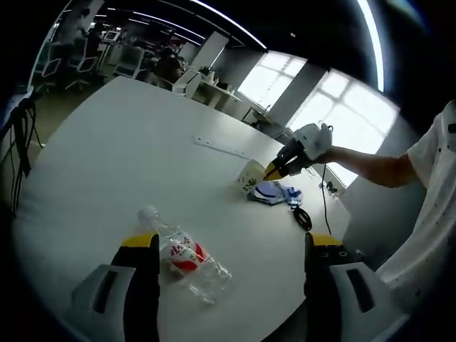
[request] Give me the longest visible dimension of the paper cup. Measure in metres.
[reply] 0.086 m.
